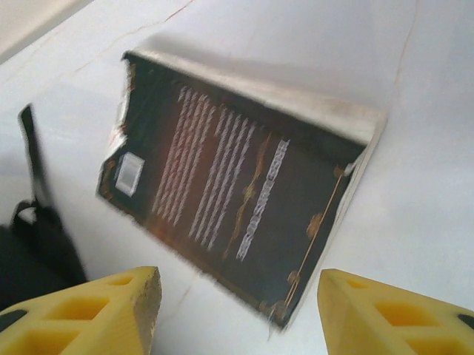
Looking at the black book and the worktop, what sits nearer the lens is the worktop.
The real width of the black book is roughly 5.6 in.
